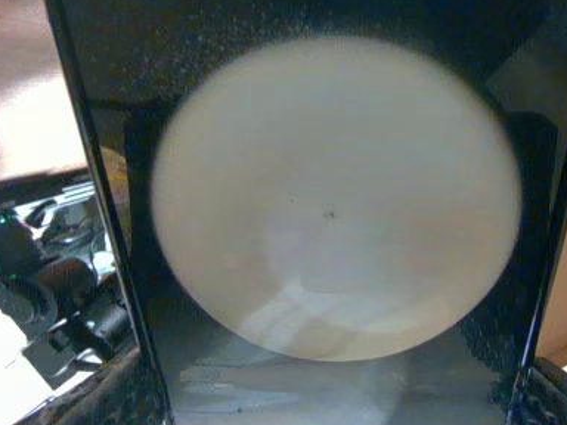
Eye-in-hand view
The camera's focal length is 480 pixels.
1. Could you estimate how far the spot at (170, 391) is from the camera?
0.093 metres
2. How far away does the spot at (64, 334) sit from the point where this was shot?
0.530 metres
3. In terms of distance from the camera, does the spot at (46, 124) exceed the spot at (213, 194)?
yes
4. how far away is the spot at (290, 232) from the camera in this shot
0.072 metres
